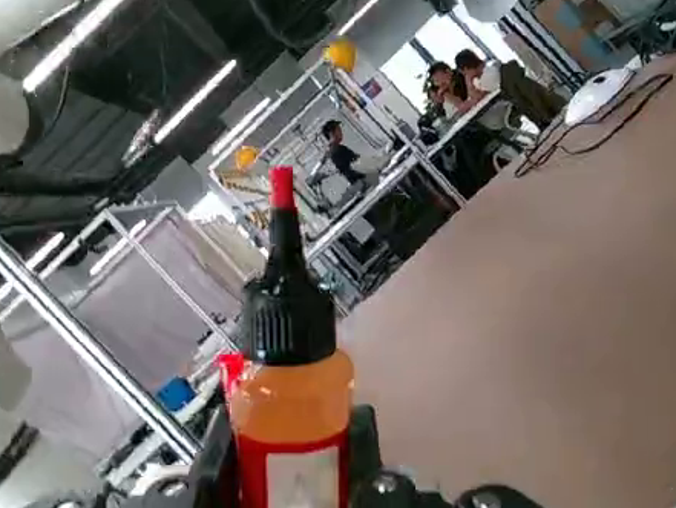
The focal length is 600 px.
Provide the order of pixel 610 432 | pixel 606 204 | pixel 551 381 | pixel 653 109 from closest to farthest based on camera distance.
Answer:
pixel 610 432 < pixel 551 381 < pixel 606 204 < pixel 653 109

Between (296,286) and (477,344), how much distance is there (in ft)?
1.677

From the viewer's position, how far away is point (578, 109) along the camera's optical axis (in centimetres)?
103.6

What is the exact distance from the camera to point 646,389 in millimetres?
354

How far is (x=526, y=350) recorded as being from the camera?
51.2cm

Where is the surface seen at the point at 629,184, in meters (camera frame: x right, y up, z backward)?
(0.312, 0.074, -0.633)

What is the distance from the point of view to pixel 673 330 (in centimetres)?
37.6

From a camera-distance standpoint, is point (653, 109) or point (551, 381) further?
point (653, 109)

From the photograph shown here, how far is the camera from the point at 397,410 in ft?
2.075

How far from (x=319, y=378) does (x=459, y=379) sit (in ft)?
1.545

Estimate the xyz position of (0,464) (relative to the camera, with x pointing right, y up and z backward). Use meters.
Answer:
(-0.352, -0.219, -0.624)

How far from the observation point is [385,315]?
102.2cm

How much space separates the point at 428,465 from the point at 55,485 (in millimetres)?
417

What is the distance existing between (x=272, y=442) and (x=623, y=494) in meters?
0.251

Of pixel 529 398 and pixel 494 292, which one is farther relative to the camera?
pixel 494 292

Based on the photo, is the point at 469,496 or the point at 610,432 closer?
the point at 469,496

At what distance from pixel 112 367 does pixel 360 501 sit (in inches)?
52.15

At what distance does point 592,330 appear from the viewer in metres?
0.454

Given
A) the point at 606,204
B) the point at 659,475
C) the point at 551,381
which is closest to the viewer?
the point at 659,475

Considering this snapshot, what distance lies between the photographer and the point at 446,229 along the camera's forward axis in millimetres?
1209

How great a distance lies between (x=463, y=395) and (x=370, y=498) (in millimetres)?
455

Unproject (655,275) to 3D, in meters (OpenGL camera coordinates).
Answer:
(0.237, -0.016, -0.445)

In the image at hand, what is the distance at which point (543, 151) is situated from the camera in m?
1.089
